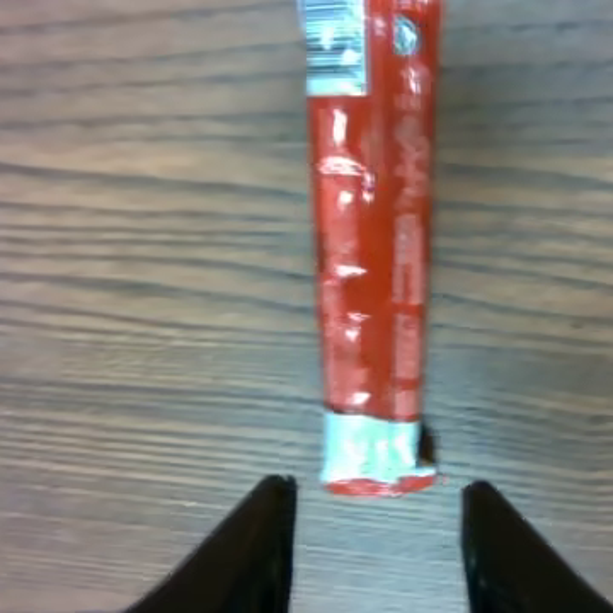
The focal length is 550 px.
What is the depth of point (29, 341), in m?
0.168
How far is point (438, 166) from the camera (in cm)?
13.9
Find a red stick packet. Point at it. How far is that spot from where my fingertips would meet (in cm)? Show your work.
Where the fingertips would meet: at (382, 506), depth ≈ 9.5 cm
Red stick packet: at (372, 36), depth ≈ 11.2 cm
Forward = object depth - fingertip depth = 11.2 - 9.5 = 1.7 cm
Right of the fingertips ≈ -0.2 cm
Down from the fingertips ≈ -8.9 cm
Total distance = sqrt(forward^2 + right^2 + down^2) = sqrt(1.7^2 + (-0.2)^2 + (-8.9)^2) = 9.1 cm
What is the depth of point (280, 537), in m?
0.082
